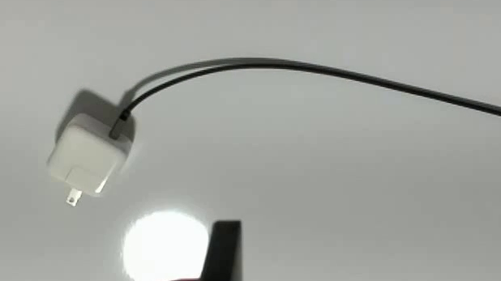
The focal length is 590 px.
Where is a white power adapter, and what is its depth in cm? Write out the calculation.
Location: (87, 160)
Endpoints: (66, 184), (108, 125)
Apparent size = √((108 - 66)² + (184 - 125)²) = 72 px
Physical size ≈ 5.0 cm
Depth = focal length × physical size / apparent size = 590 × 5.0 / 72 = 41.0 cm
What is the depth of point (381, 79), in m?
0.429
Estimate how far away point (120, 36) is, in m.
0.407
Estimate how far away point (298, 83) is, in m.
0.427
